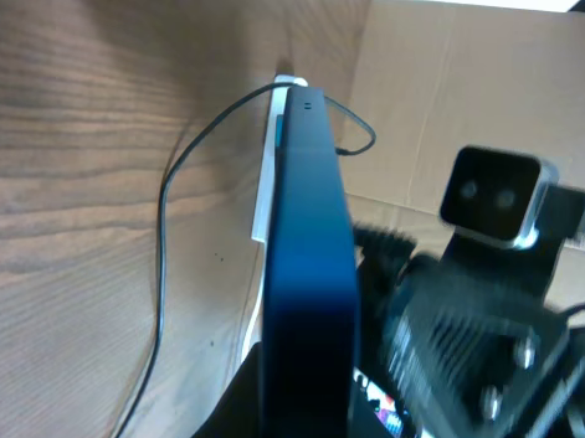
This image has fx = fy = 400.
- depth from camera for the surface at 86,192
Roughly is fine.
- I'd say 24 centimeters.
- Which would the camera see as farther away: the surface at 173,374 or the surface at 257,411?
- That would be the surface at 173,374.
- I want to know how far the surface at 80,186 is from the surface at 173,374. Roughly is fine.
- Around 25 centimeters.
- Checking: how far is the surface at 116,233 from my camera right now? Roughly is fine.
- Its depth is about 28 centimeters.
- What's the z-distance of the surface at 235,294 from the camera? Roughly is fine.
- It's roughly 52 centimeters from the lens.
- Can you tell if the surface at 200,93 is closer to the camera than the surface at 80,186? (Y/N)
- N
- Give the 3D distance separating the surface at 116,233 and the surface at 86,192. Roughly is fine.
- I get 4 centimeters.
